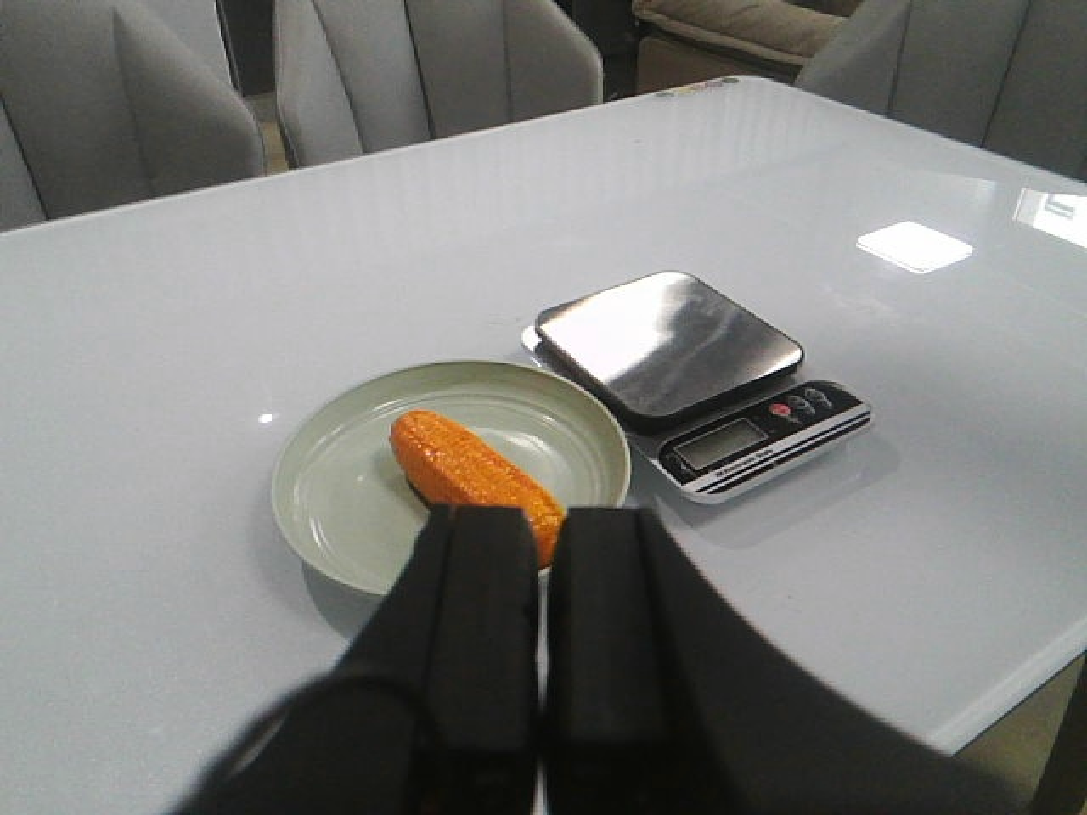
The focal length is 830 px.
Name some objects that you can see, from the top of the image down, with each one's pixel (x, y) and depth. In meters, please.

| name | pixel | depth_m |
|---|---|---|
| gray chair | [355, 77] | 1.173 |
| gray chair | [1008, 77] | 1.099 |
| gray chair | [102, 104] | 1.018 |
| digital kitchen scale | [697, 382] | 0.510 |
| orange carrot | [440, 457] | 0.446 |
| light green plate | [343, 501] | 0.470 |

